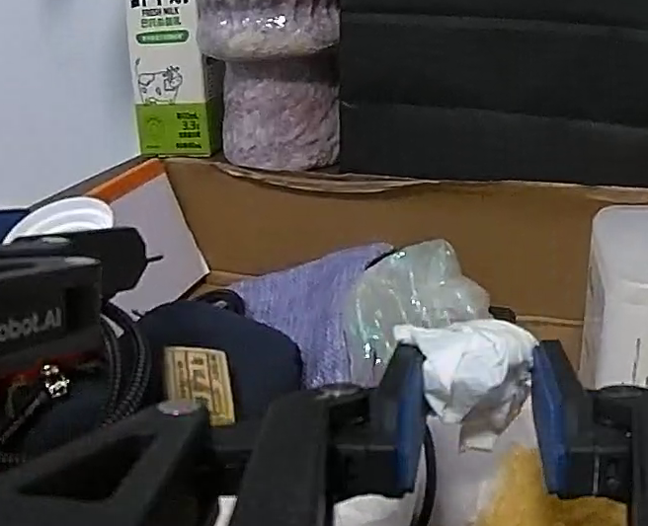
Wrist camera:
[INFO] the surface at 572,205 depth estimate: 31.0 cm
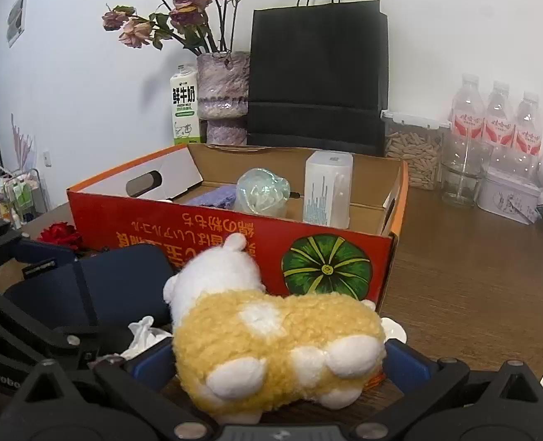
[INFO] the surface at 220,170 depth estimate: 46.9 cm
